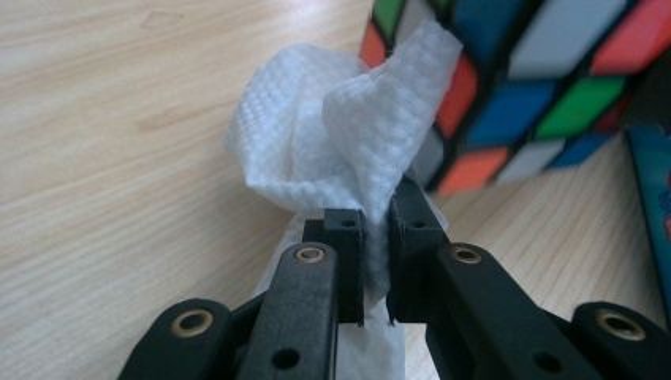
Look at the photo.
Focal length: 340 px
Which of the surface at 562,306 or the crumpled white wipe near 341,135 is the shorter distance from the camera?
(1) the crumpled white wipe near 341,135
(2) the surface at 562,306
(1)
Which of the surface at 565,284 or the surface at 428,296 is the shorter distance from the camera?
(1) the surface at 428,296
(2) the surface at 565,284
(1)
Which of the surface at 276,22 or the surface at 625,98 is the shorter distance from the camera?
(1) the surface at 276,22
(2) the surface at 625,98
(2)
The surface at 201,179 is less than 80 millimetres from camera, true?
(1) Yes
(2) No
(2)
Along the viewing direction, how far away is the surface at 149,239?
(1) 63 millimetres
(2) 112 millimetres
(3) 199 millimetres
(2)
